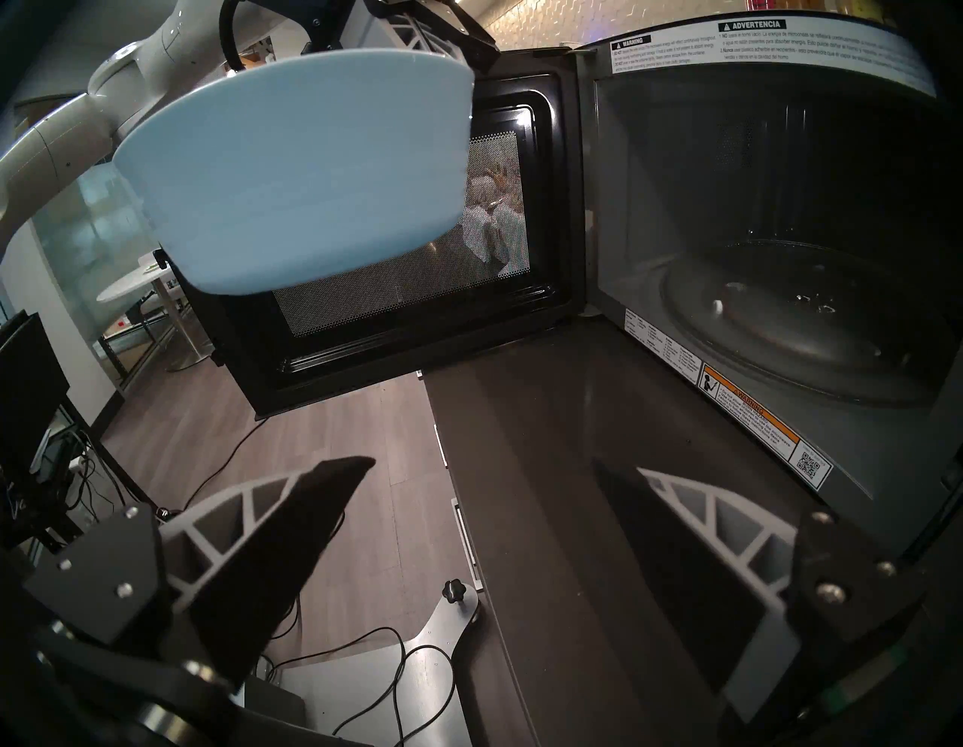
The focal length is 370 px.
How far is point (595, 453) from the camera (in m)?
0.300
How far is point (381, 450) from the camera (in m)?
1.532
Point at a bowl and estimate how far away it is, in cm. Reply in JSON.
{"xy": [292, 173], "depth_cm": 7.3}
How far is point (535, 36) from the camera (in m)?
0.982
